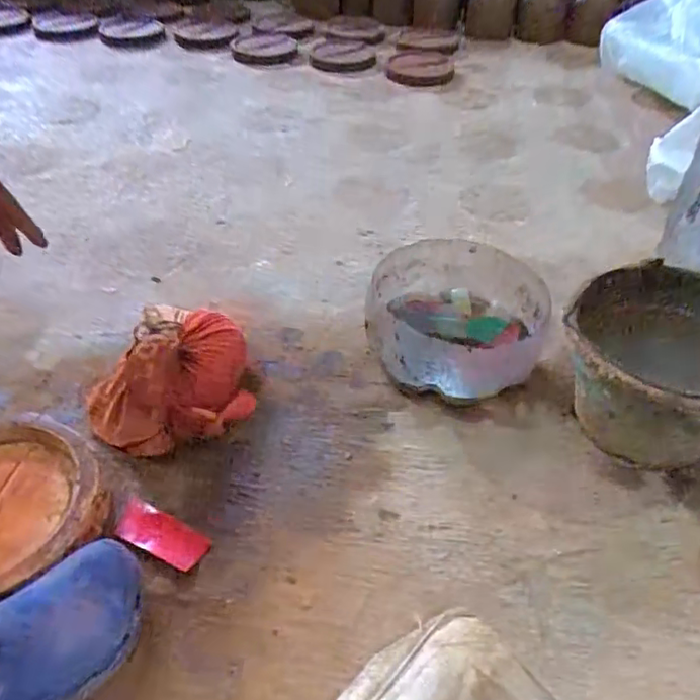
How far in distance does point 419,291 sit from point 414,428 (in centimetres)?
22.4

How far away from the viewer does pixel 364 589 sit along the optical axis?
641 millimetres

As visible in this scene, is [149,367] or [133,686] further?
[149,367]

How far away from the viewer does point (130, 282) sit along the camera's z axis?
1.012 m

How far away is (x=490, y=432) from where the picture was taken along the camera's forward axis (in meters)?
0.785

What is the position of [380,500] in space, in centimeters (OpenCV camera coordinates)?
(3.6, 17.6, 71.2)

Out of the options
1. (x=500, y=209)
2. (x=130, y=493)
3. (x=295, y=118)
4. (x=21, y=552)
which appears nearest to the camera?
(x=21, y=552)

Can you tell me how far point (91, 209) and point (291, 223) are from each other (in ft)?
1.312

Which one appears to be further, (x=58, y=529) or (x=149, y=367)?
(x=149, y=367)

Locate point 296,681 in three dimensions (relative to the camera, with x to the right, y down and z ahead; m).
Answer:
(-0.050, 0.309, 0.567)

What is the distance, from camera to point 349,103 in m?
1.456

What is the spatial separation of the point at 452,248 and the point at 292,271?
0.288 metres

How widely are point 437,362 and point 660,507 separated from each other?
0.303m

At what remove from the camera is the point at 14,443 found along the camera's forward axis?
716 millimetres

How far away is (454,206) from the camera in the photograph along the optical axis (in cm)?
121.6

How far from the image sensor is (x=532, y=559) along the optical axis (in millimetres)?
661

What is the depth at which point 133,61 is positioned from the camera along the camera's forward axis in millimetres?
1655

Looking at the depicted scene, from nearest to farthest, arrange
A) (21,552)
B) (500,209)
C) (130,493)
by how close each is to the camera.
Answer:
(21,552)
(130,493)
(500,209)

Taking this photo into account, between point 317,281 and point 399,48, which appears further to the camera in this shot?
point 399,48

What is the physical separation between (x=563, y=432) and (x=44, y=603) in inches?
23.90

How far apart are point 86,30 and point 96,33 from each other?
1.80 inches

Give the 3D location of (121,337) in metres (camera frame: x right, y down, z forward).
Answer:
(-0.334, -0.019, 0.891)

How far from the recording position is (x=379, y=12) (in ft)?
5.817
